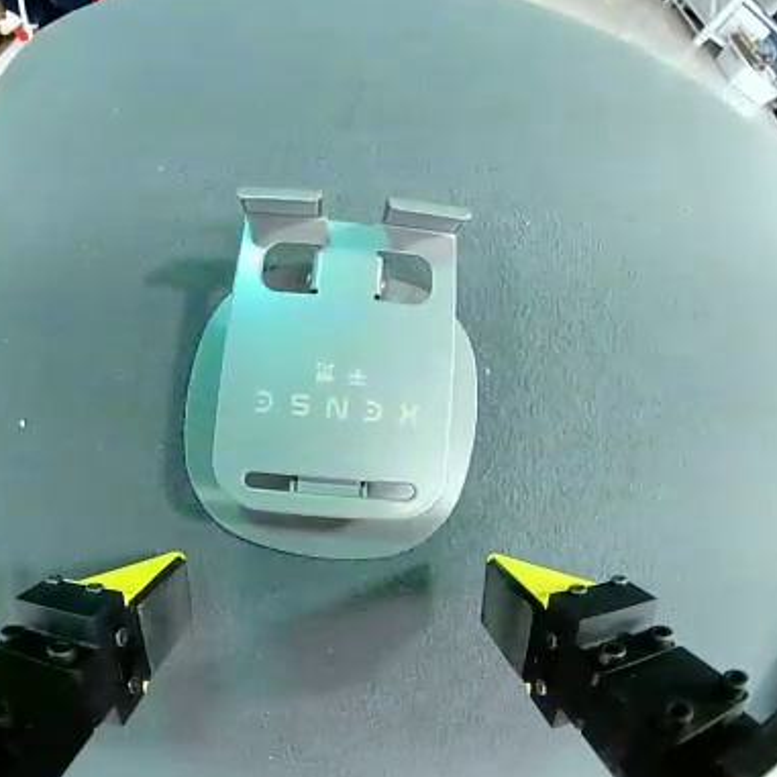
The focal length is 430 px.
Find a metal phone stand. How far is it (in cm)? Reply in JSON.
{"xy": [331, 410], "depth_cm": 10.4}
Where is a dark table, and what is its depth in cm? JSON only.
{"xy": [661, 337], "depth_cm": 12.9}
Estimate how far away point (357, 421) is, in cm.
10.4
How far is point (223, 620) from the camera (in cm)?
11.7
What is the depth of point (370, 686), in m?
0.117
